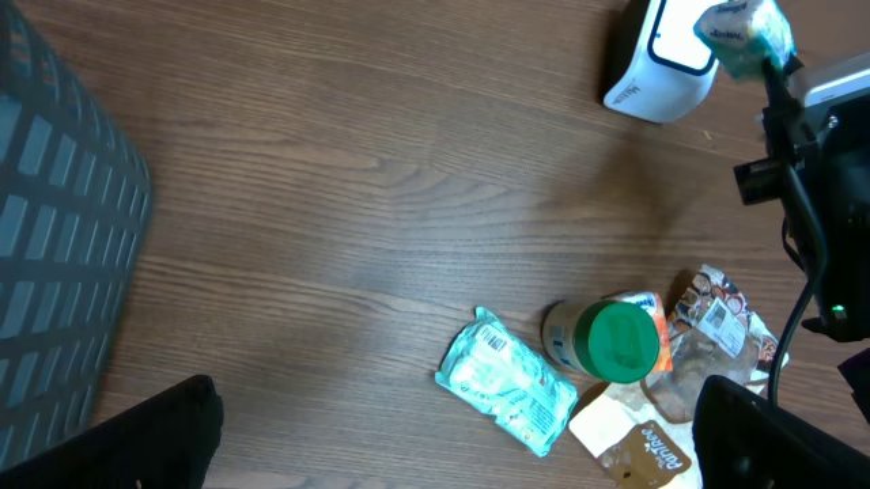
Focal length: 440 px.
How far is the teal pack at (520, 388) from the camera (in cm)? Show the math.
Actual size: about 12.2 cm
Endpoints: (454, 341), (567, 422)
Size in pixels = sqrt((567 - 454)^2 + (422 - 341)^2) = 139 px
Depth = focal length * actual size / size in pixels = 440 * 12.2 / 139 = 38.6 cm
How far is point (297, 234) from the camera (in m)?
0.391
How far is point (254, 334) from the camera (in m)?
0.375
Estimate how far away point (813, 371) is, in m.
0.493
